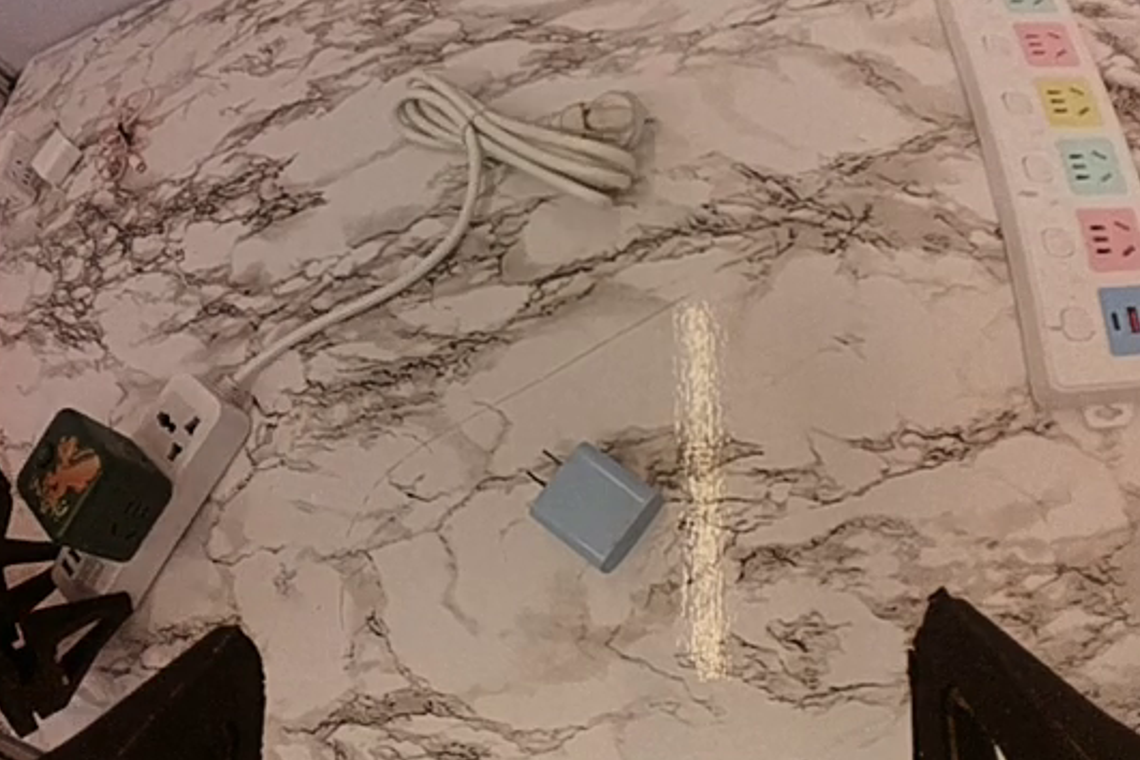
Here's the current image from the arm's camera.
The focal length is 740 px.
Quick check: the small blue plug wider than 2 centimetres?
yes
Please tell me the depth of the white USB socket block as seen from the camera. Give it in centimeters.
38.4 centimetres
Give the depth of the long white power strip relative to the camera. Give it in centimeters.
31.0 centimetres
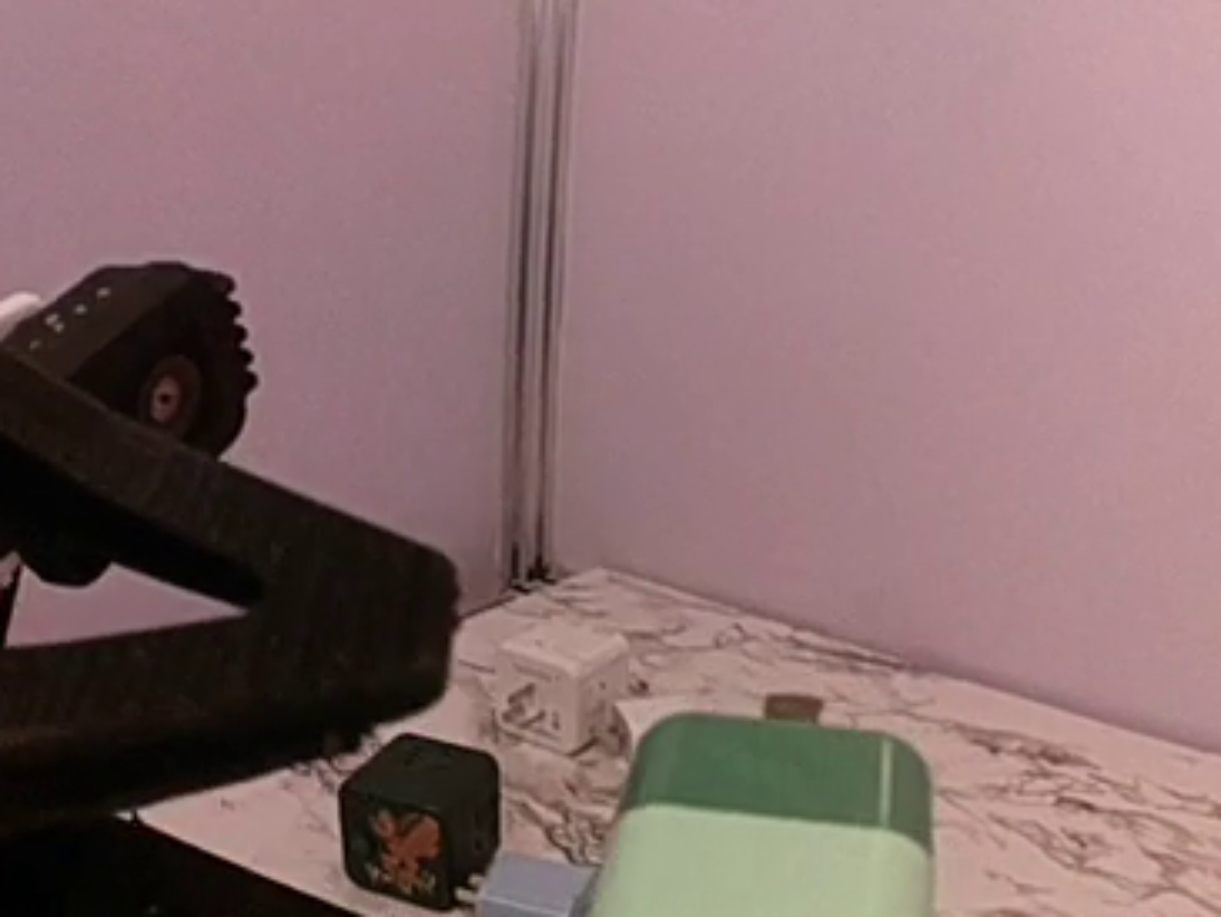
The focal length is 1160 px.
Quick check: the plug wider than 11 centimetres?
no
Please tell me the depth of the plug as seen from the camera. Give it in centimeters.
62.6 centimetres
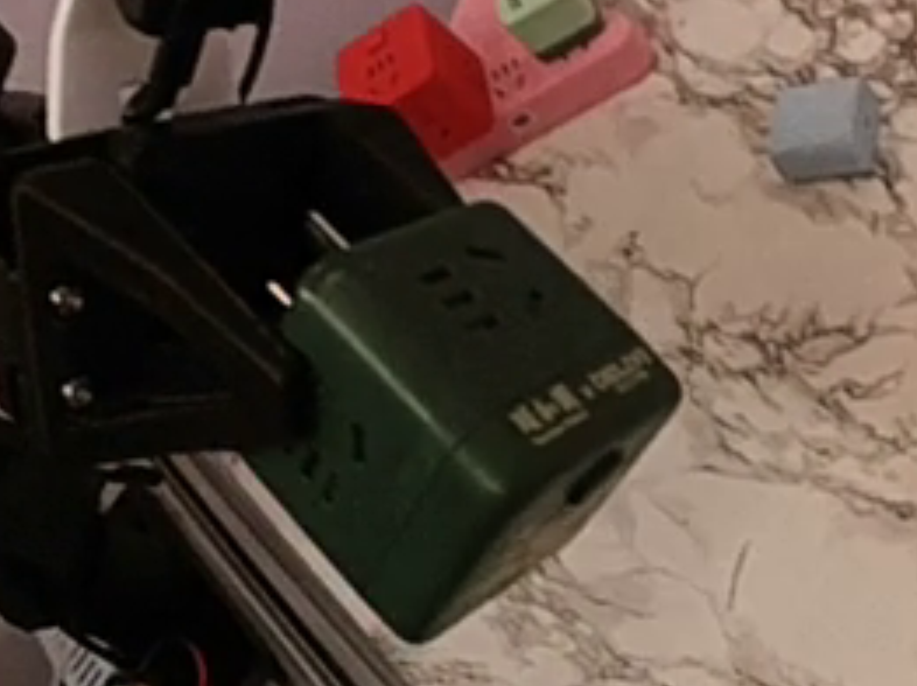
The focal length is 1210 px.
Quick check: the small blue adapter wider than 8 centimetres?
no
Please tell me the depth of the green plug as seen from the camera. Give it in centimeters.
19.7 centimetres
